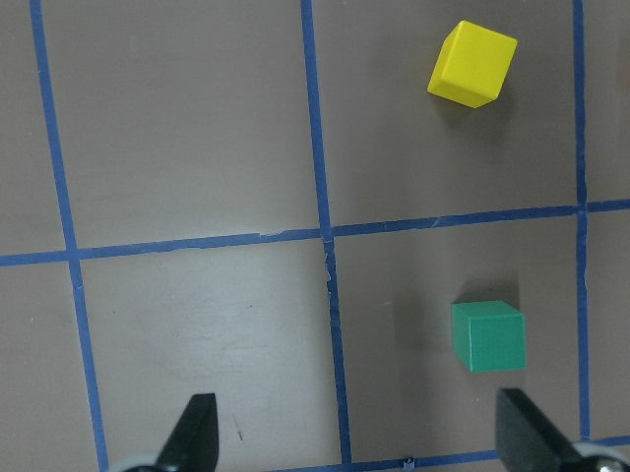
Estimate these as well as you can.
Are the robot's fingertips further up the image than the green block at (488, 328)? no
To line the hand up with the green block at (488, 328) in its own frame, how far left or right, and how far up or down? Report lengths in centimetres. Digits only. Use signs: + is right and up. 13.2, -4.6
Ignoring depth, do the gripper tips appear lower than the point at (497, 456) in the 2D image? no
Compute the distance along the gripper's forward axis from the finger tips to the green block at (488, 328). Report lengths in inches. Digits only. 8.9
